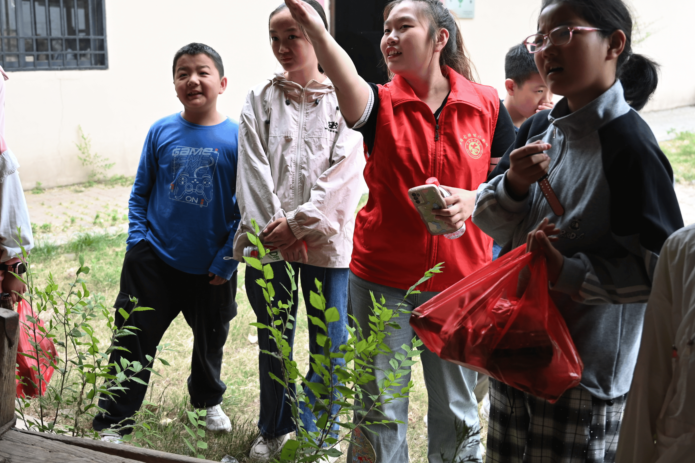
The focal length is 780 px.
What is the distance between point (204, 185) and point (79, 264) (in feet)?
8.10

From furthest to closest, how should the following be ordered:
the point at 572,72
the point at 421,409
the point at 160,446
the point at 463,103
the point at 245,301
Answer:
the point at 245,301 → the point at 421,409 → the point at 160,446 → the point at 463,103 → the point at 572,72

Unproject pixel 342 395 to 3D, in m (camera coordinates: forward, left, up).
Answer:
(1.86, 0.01, -0.38)

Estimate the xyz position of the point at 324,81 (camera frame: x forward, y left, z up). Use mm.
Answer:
(2684, 80, 525)

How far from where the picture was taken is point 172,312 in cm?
298

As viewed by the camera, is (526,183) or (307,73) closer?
(526,183)

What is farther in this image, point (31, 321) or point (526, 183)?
point (31, 321)

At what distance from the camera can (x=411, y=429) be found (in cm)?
334

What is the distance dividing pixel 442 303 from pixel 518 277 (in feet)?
0.59

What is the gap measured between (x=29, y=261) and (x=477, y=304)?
155 inches

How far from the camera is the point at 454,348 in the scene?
1.72 metres

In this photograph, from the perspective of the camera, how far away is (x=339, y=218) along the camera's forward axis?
8.58ft

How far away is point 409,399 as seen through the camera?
311 centimetres

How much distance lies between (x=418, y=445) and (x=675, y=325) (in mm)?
1852

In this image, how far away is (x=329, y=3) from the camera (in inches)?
353

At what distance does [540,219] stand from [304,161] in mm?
1013

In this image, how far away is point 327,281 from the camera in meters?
2.69

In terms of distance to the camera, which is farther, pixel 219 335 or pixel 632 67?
pixel 219 335

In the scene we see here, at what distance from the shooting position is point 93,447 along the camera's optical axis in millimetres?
1817

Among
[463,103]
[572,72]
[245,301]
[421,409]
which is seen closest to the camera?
[572,72]

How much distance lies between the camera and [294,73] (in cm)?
266

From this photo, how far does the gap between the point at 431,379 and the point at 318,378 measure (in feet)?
1.14

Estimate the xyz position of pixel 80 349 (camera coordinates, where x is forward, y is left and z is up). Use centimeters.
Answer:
(410, 140, -62)
